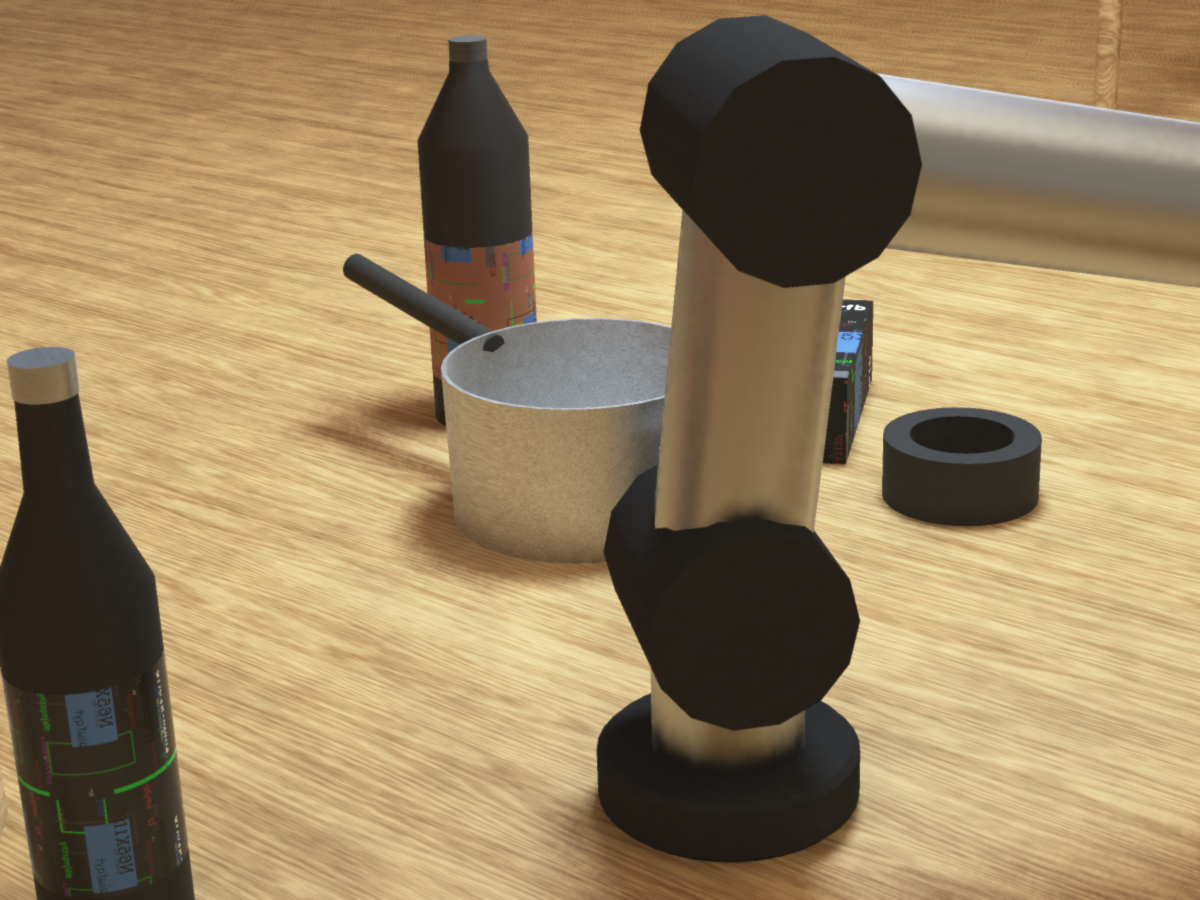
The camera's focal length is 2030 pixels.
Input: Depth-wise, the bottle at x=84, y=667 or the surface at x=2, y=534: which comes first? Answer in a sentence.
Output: The nearer one is the bottle at x=84, y=667.
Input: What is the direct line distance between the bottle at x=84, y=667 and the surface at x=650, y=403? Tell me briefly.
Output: Approximately 0.54 metres.
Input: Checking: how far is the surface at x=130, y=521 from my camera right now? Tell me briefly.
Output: Looks like 1.50 metres.
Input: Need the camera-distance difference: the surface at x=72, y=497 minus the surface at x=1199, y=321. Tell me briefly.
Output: -0.93 metres.
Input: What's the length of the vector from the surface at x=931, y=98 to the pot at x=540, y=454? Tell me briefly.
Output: 0.48 metres
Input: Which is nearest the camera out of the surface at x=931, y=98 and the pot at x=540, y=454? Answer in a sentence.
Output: The surface at x=931, y=98 is the nearer one.
